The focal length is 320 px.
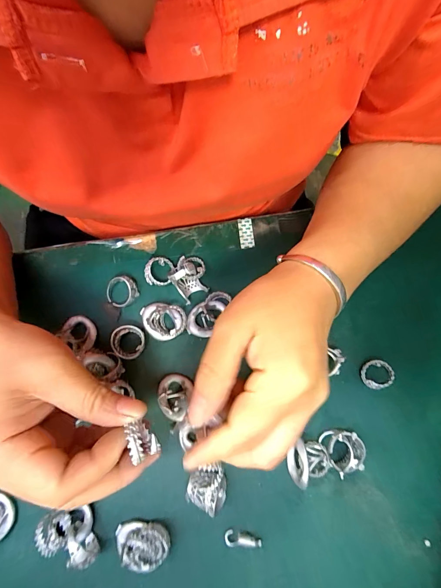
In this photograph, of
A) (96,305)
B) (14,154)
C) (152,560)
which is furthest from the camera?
(96,305)

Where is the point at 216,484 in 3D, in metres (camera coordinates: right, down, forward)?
(-0.003, 0.131, 0.220)

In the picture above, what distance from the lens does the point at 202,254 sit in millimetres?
286

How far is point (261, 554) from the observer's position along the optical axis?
0.752 ft

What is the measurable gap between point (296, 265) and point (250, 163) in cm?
7.1

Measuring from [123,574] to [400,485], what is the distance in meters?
0.211

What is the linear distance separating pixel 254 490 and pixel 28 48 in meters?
0.295

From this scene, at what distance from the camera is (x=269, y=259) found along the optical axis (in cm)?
28.2

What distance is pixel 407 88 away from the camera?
0.181 metres

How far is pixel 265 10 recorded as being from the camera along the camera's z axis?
135mm

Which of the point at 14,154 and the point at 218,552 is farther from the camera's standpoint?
the point at 218,552

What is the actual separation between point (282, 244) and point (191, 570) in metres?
0.259

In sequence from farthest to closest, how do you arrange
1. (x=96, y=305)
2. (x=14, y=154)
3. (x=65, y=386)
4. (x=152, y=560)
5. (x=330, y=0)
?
(x=96, y=305) > (x=152, y=560) > (x=14, y=154) > (x=65, y=386) > (x=330, y=0)

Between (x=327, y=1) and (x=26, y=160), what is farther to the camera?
(x=26, y=160)

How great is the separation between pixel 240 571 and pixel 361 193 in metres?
0.276

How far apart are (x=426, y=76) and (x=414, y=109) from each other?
0.024 metres

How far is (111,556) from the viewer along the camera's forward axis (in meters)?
0.232

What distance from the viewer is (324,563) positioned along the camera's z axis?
0.227m

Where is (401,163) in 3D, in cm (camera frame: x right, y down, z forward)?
(12.4, -8.9, 21.9)

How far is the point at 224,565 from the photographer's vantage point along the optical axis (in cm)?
22.8

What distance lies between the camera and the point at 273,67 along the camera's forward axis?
158 mm

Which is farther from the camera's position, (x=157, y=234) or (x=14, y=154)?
(x=157, y=234)

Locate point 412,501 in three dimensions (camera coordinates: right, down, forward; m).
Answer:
(0.141, 0.152, 0.236)
